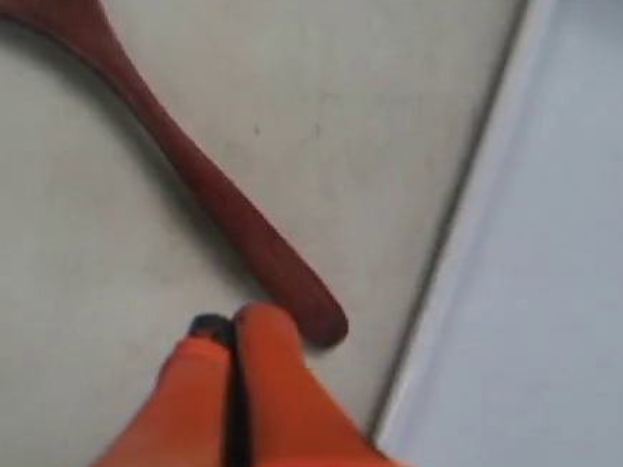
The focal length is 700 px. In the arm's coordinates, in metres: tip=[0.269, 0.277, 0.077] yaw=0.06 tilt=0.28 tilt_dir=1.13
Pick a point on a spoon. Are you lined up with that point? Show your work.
Spoon: pixel (129, 92)
Spot straight below the gripper: (187, 262)
Offset right in the image ≈ -0.017 m
Offset up in the image ≈ 0.049 m
Image right, in the arm's axes = (cos(yaw), sin(yaw)) = (cos(0.06), sin(0.06)) = (0.998, 0.060)
Image up, in the arm's axes = (-sin(yaw), cos(yaw)) = (-0.060, 0.998)
Move = offset right * image right + offset up * image up = -0.017 * (0.998, 0.060) + 0.049 * (-0.060, 0.998) = (-0.020, 0.048) m
Goal = tip + move = (0.269, 0.277) + (-0.020, 0.048) = (0.249, 0.325) m
Length of the move = sqrt((-0.020)^2 + 0.048^2) = 0.052 m
Lined up (within 0.02 m)? 0.052 >= 0.02, so no
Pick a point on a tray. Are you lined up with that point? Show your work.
Tray: pixel (572, 278)
Spot straight below the gripper: (187, 262)
Offset right in the image ≈ 0.120 m
Offset up in the image ≈ -0.006 m
Image right, in the arm's axes = (cos(yaw), sin(yaw)) = (cos(0.06), sin(0.06)) = (0.998, 0.060)
Image up, in the arm's axes = (-sin(yaw), cos(yaw)) = (-0.060, 0.998)
Move = offset right * image right + offset up * image up = 0.120 * (0.998, 0.060) + (-0.006) * (-0.060, 0.998) = (0.120, 0.001) m
Goal = tip + move = (0.269, 0.277) + (0.120, 0.001) = (0.389, 0.278) m
Length of the move = sqrt(0.120^2 + 0.001^2) = 0.120 m
Lined up (within 0.02 m)? 0.120 >= 0.02, so no
